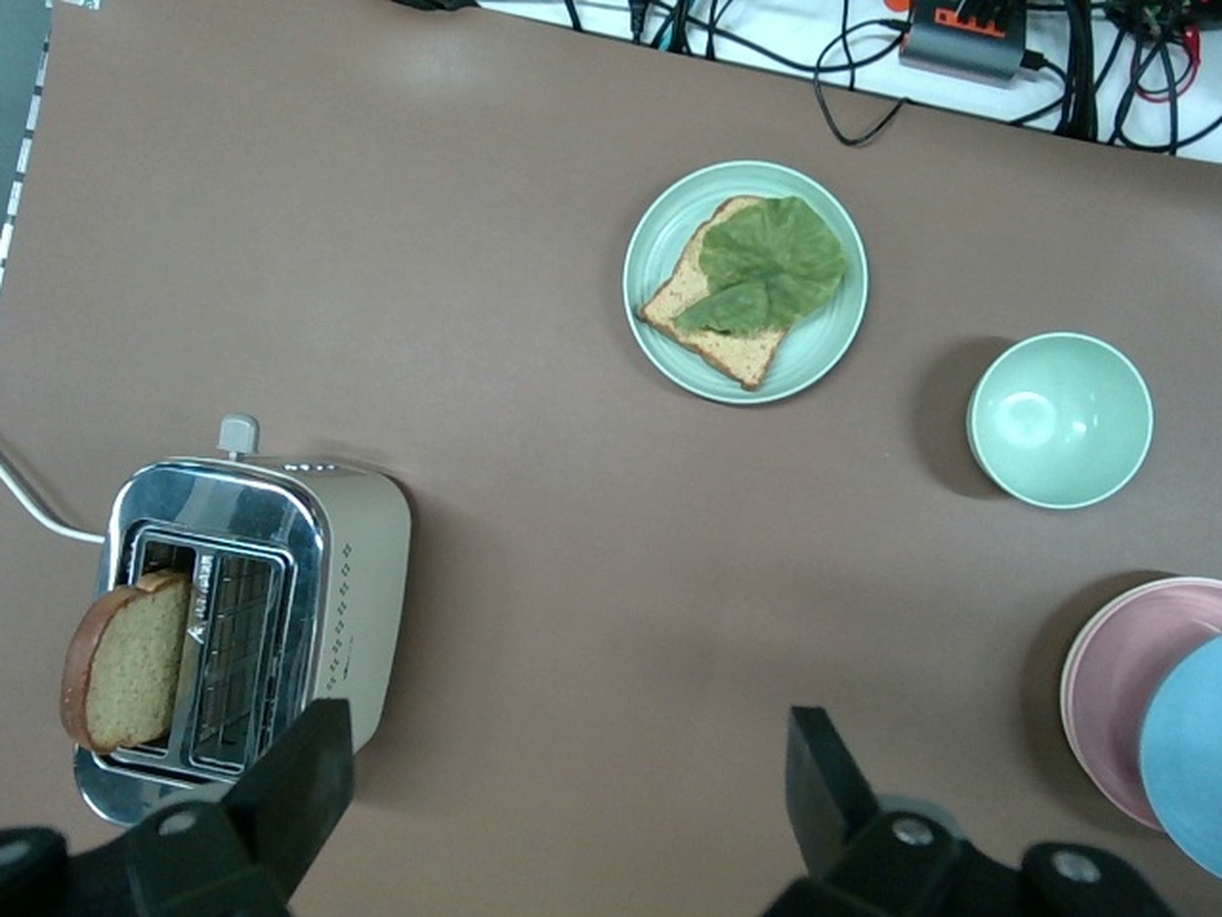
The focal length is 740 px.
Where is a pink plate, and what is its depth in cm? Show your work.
Position in the image: (1148, 629)
Edge pixels: (1099, 787), (1164, 579)
Size in the image = sqrt((1164 - 1099)^2 + (787 - 579)^2) = 218 px
Physical size: about 17.1 cm
Distance from the camera = focal length * physical size / size in the image = 740 * 17.1 / 218 = 58.0 cm
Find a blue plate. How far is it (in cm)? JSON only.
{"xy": [1180, 730], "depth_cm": 51.9}
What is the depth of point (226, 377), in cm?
65.9
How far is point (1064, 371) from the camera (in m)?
0.585
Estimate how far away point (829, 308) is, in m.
0.613
